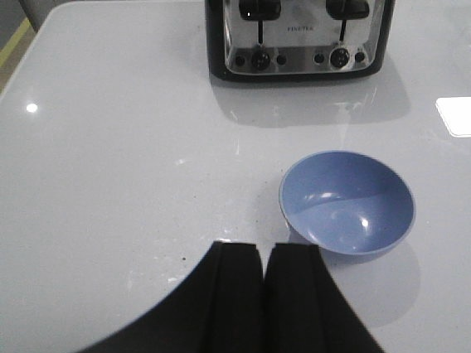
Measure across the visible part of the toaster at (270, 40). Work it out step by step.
Real size ≈ 25.5 cm
Opposite edges: (207, 40), (386, 40)
Apparent size = 386 − 207 = 179 px
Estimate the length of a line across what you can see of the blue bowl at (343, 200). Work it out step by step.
Real size ≈ 13.3 cm
Opposite edges: (280, 186), (413, 219)
Apparent size = √((413 − 280)² + (219 − 186)²) = 137 px
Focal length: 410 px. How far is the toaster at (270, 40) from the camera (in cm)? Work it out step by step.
Distance = focal length × real size / apparent size = 410 × 25.5 / 179 = 58.4 cm
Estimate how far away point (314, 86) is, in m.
0.626
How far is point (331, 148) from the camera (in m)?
0.535
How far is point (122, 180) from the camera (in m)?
0.496
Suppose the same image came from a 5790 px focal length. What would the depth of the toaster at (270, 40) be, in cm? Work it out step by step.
Distance = focal length × real size / apparent size = 5790 × 25.5 / 179 = 824.8 cm
